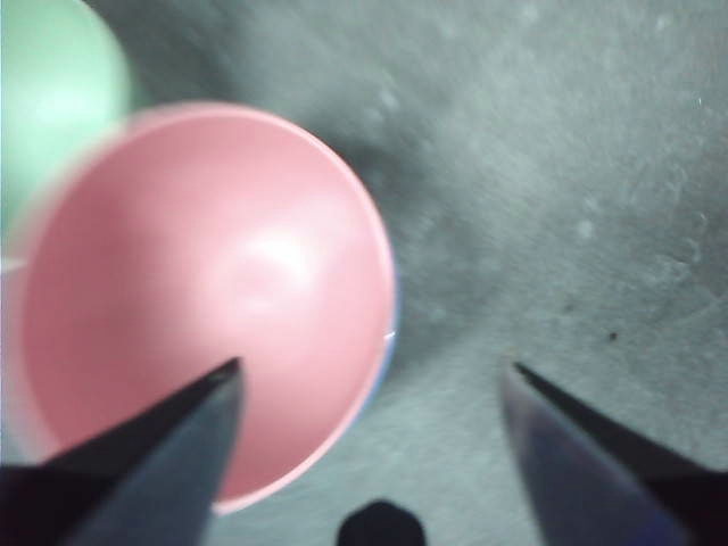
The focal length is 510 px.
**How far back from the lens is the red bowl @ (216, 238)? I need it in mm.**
Approximately 251 millimetres.

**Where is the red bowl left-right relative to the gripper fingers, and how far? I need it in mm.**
76 millimetres left, roughly.

